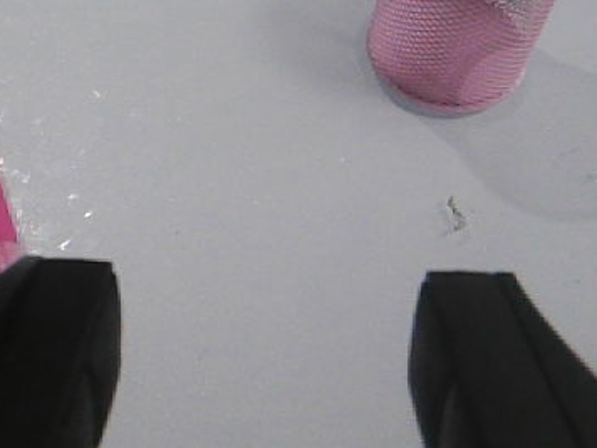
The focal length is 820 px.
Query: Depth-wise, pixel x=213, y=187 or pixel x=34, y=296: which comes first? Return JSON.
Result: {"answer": "pixel x=34, y=296"}
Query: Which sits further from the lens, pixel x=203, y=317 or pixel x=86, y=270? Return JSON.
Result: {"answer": "pixel x=203, y=317"}
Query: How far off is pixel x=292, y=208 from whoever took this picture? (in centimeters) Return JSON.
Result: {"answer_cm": 37.5}
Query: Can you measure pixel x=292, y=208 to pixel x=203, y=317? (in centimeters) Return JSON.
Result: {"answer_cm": 6.4}
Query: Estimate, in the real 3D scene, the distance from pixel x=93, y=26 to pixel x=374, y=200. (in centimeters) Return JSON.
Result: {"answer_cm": 17.3}
